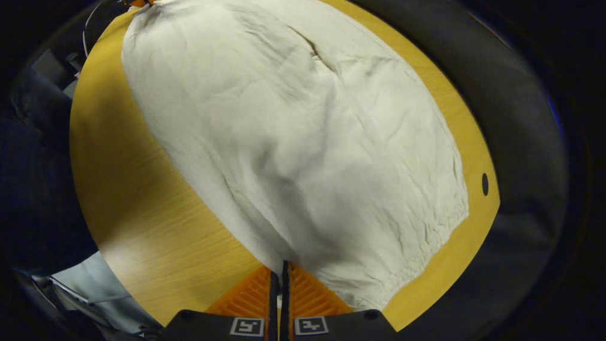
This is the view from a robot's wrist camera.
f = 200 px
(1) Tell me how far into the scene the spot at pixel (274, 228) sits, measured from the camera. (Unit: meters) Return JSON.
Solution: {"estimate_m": 0.137}
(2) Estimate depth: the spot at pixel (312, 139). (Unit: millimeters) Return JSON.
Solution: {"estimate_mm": 156}
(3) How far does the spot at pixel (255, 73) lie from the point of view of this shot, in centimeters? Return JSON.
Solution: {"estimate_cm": 15.8}
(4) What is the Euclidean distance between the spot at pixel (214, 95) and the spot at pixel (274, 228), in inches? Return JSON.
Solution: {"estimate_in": 5.4}
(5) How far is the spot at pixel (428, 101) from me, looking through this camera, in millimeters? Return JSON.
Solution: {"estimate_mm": 217}
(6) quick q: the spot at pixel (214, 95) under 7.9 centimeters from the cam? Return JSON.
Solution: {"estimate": false}
